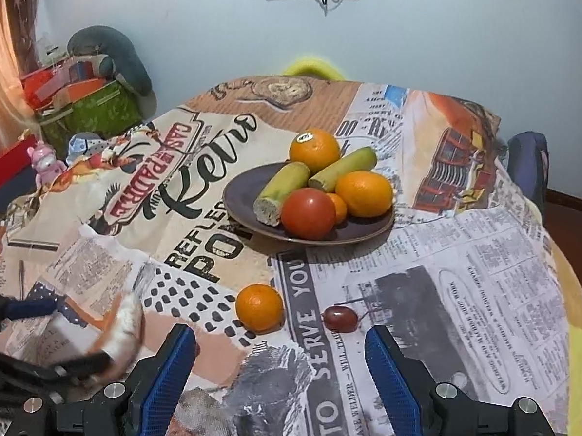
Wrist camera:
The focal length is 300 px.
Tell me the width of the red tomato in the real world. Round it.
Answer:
I'd put it at 2in.
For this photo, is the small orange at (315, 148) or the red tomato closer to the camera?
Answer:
The red tomato is closer.
